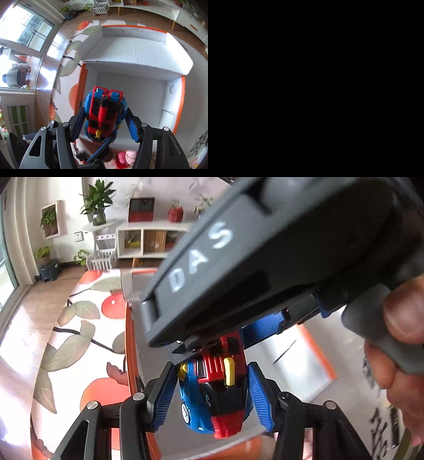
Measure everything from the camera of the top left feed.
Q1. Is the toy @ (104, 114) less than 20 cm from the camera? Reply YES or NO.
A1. YES.

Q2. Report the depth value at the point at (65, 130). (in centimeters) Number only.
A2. 6.6

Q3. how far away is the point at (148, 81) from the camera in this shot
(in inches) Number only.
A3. 7.8

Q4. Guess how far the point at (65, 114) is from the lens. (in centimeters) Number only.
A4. 27.1

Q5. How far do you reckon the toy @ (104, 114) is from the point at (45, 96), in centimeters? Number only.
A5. 139.2

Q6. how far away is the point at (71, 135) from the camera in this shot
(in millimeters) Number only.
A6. 64

